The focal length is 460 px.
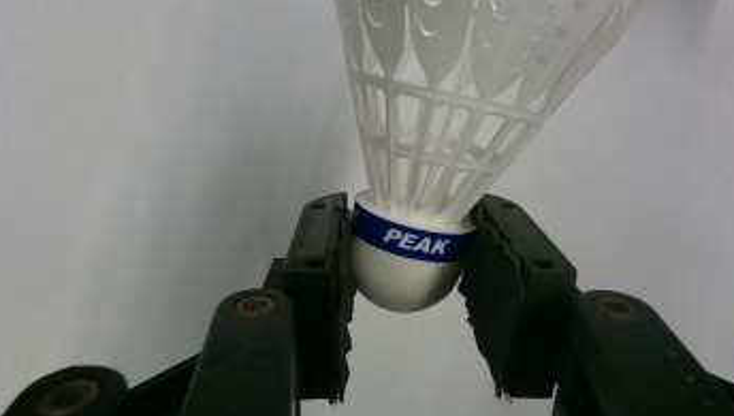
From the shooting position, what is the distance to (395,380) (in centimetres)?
23.0

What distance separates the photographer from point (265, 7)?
244 mm

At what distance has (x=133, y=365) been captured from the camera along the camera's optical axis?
0.750 feet

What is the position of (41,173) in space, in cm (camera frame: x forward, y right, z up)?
(23.6, -16.7, 1.8)

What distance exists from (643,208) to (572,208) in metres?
0.037

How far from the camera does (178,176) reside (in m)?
0.237

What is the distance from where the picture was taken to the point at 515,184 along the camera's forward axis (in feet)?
0.780

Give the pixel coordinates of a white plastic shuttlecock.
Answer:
[415,272]

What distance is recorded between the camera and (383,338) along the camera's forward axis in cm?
23.1

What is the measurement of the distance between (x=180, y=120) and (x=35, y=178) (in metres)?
0.080

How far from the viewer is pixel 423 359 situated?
0.756ft

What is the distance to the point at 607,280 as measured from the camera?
0.768 feet

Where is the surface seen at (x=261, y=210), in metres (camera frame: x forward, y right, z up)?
(0.236, -0.054, -0.001)

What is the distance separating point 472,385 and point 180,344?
0.148 metres

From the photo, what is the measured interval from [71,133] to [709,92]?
13.09 inches
